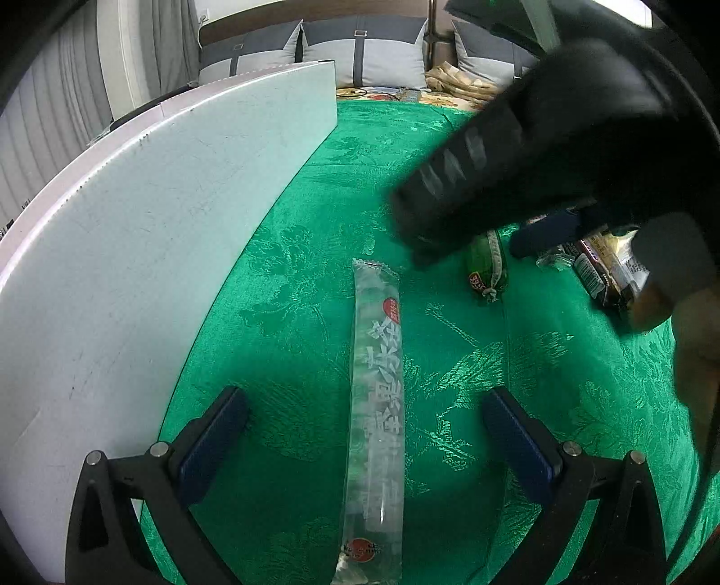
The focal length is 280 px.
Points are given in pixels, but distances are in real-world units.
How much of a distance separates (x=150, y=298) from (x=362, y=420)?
0.336 ft

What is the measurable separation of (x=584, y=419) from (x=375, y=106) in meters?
0.51

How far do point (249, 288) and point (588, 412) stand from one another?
19.7 cm

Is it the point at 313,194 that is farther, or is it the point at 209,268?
the point at 313,194

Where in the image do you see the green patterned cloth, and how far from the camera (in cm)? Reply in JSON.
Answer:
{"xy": [314, 252], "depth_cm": 16.5}

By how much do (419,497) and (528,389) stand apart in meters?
0.07

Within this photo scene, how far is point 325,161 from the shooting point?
0.804 ft

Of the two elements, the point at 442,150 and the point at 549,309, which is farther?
the point at 549,309

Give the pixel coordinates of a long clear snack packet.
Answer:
[376,405]

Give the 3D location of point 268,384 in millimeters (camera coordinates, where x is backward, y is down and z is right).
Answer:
(-116, 33, -42)

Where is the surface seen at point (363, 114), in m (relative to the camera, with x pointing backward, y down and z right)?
(-0.357, -0.305, 0.000)

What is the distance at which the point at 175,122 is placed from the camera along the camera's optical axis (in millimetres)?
80

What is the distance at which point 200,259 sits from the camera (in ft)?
0.41

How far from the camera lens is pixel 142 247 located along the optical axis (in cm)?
8.5

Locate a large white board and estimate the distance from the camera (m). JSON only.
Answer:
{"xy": [134, 252], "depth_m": 0.081}

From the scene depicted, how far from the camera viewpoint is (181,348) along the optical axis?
4.63 inches

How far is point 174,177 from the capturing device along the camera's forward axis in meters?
0.09

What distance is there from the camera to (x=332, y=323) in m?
0.14

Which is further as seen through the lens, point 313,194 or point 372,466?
point 313,194

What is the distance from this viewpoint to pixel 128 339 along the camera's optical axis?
8.2 centimetres
